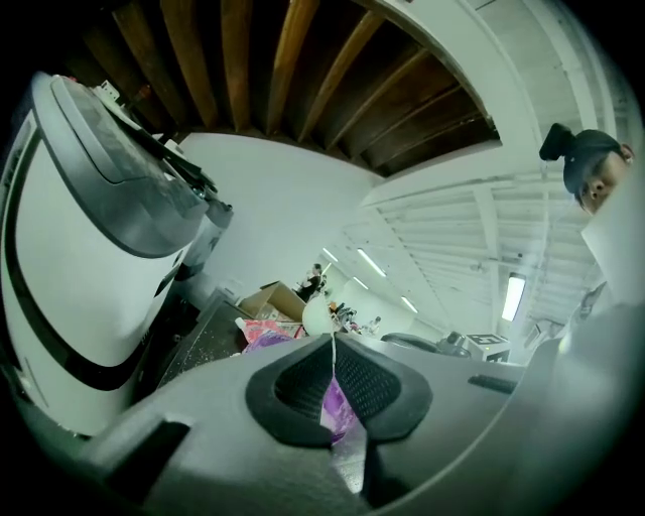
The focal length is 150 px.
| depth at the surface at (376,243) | 3397 millimeters |
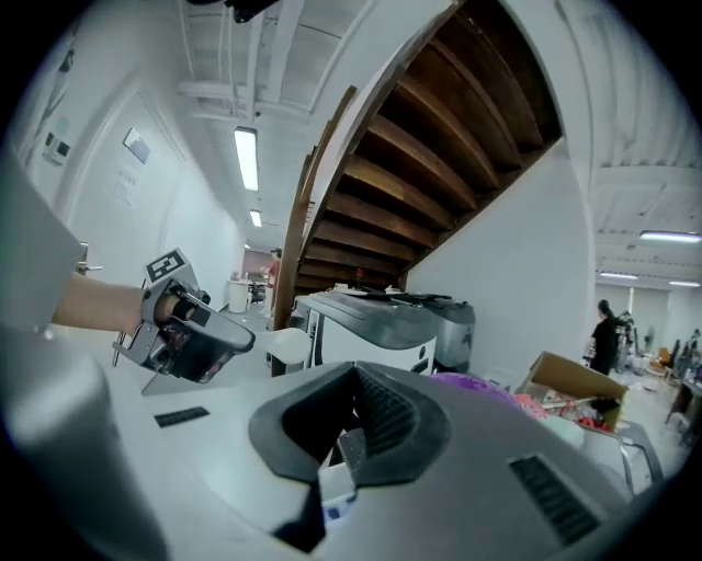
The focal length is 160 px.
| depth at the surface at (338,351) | 541 millimeters |
